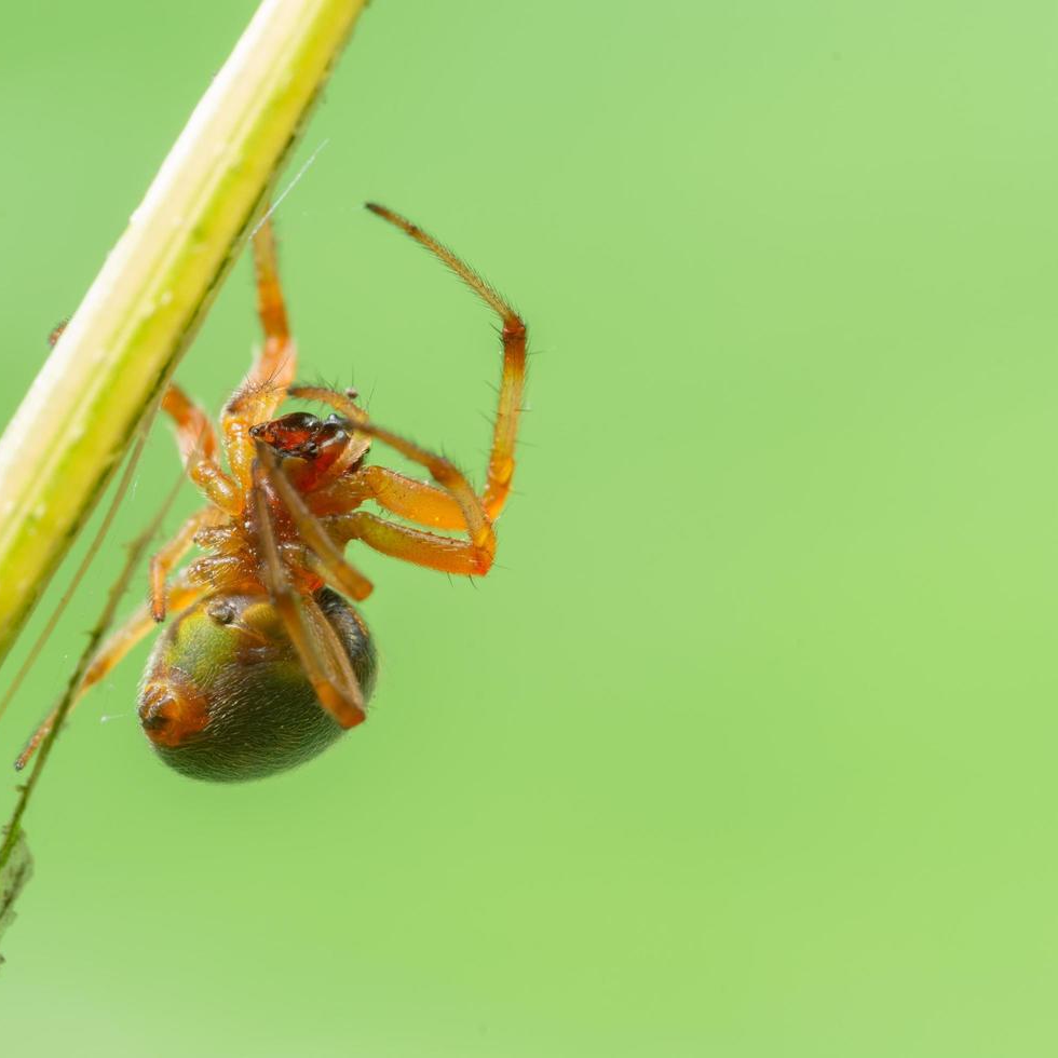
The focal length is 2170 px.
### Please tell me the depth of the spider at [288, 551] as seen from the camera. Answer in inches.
1.6 inches

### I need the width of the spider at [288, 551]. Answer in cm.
0.9 centimeters

